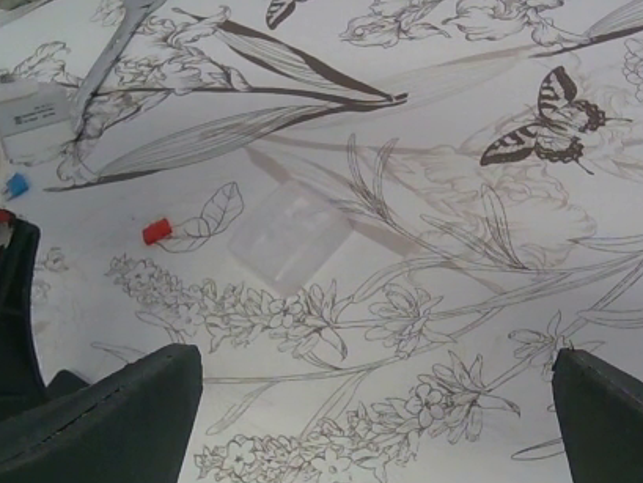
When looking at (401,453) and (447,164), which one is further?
(447,164)

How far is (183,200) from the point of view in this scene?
1.420 feet

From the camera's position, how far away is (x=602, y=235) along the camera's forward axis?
12.77 inches

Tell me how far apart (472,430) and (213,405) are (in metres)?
0.14

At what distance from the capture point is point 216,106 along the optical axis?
1.558 ft

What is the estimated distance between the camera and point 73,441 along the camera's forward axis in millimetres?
90

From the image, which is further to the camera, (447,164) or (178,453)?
(447,164)

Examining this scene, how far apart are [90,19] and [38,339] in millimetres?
319

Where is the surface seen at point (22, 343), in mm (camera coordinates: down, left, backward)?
(46, 134, -289)

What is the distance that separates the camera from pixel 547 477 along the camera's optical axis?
26.8 cm

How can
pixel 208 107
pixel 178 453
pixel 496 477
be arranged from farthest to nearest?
pixel 208 107
pixel 496 477
pixel 178 453

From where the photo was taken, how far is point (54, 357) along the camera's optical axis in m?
0.39

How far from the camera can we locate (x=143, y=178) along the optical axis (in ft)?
1.50

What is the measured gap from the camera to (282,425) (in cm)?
32.3

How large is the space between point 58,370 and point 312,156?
8.10 inches

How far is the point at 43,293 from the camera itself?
426 mm

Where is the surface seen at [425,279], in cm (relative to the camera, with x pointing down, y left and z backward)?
(2.1, -5.9, -34.3)

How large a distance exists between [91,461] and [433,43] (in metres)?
0.41

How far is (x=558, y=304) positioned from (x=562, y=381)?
0.19 meters

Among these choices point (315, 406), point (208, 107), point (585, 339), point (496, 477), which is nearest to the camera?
point (496, 477)

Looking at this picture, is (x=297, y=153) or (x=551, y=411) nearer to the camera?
(x=551, y=411)

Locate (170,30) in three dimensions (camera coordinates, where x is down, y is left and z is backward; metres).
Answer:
(-0.176, 0.125, -0.545)

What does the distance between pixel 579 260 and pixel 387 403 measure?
0.421 ft
